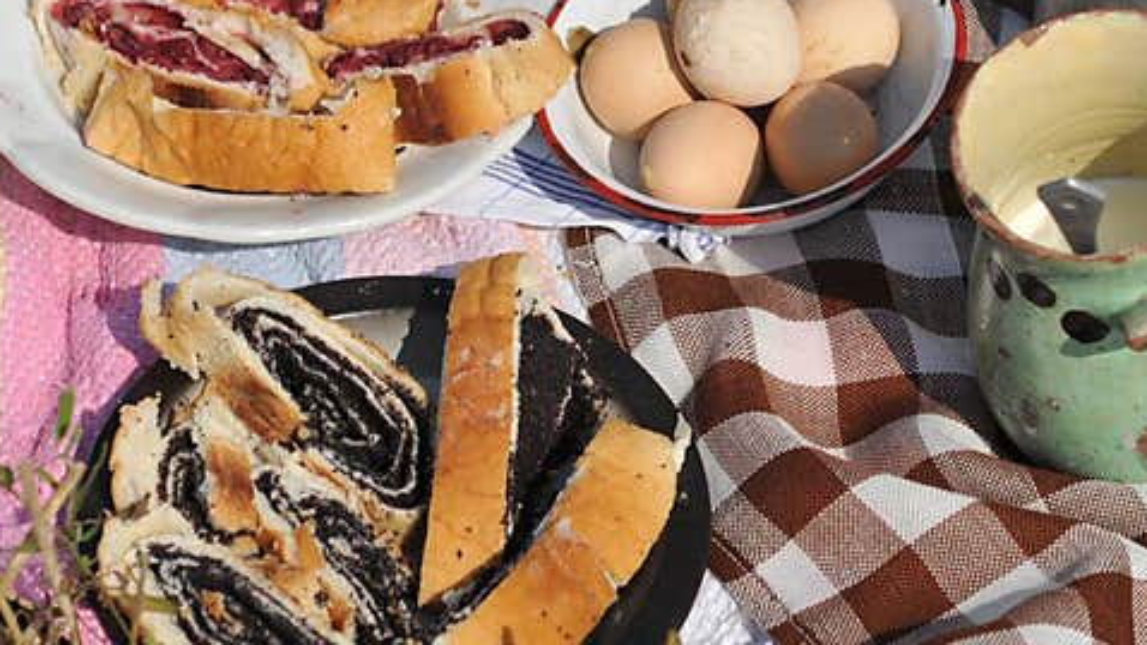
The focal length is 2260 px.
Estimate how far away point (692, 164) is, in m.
1.821
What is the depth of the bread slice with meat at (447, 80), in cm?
181.9
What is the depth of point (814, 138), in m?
1.828
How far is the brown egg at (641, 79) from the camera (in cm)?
187.1
